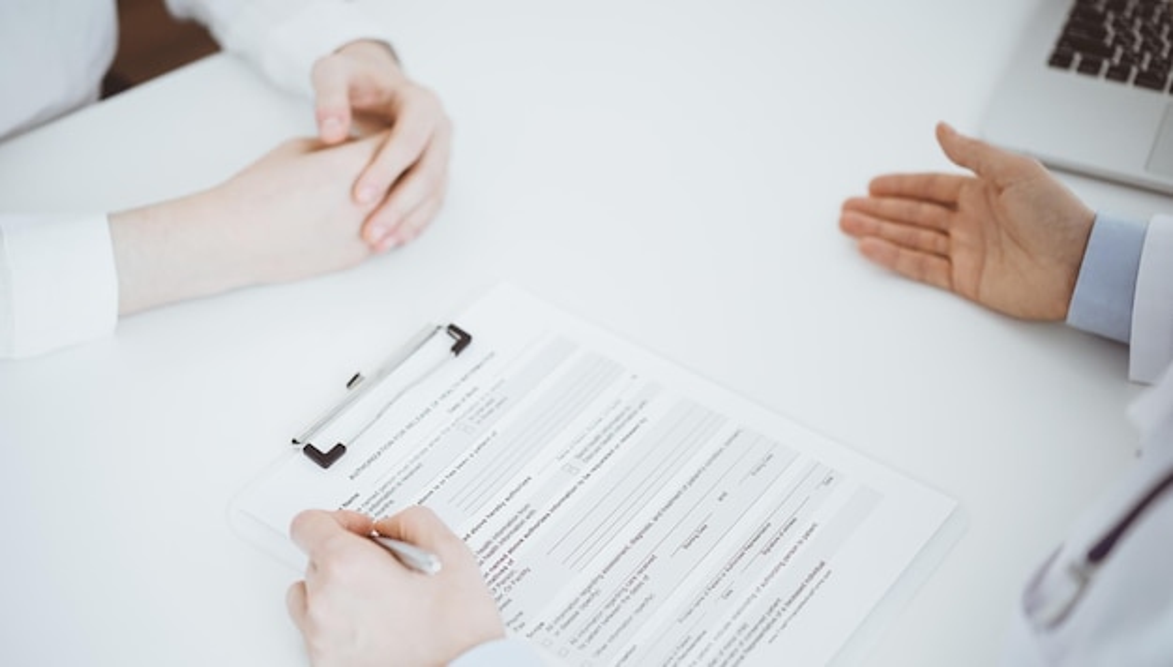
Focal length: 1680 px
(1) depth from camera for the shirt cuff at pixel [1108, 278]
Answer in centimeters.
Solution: I'd estimate 104 centimeters.
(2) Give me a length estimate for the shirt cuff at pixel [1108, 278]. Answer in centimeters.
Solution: I'd guess 7 centimeters.
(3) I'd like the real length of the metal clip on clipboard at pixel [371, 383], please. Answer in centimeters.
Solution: Around 12 centimeters long.
